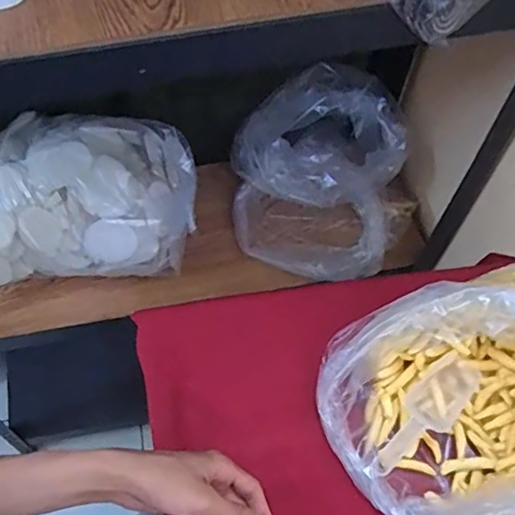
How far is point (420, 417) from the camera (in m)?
0.605
